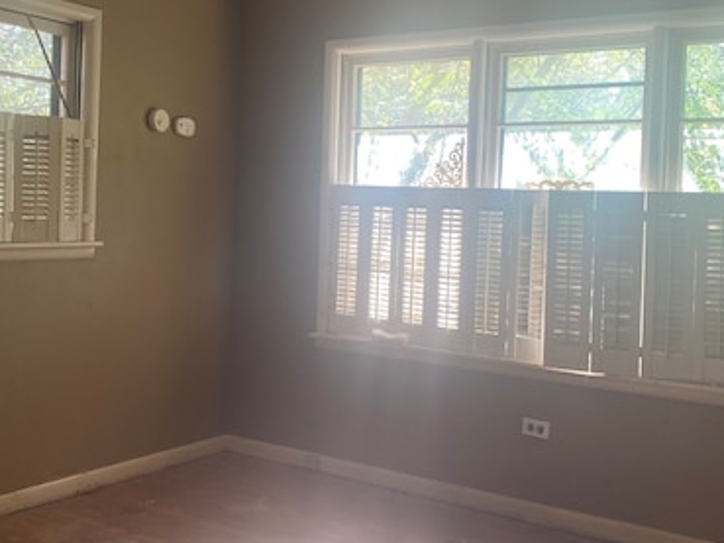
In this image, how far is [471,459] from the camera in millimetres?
4051

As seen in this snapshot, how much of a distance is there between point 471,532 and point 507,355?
773 mm

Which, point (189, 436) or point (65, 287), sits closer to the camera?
point (65, 287)

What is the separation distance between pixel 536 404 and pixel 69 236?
2.22m

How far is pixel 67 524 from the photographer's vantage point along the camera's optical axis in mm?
3515

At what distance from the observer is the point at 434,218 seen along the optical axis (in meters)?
4.00

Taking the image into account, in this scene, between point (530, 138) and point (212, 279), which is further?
point (212, 279)

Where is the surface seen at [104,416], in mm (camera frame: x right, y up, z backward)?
(-1237, -697, -4038)

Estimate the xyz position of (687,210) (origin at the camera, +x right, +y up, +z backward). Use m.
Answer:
(1.28, 0.24, -3.47)

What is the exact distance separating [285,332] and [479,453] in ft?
3.98

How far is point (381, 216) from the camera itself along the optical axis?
4.17 meters

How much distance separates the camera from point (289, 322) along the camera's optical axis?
4.56 meters

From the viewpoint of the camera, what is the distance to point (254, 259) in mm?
4680

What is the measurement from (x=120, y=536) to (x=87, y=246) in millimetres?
1286

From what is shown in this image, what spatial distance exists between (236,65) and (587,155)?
2012 mm

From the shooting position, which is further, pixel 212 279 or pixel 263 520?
pixel 212 279

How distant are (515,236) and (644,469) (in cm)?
110

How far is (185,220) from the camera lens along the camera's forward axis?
14.5 feet

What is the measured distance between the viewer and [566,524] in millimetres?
3813

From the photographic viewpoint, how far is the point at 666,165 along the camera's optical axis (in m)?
3.60

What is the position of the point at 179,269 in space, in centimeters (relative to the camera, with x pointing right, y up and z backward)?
(-96, 1, -441)
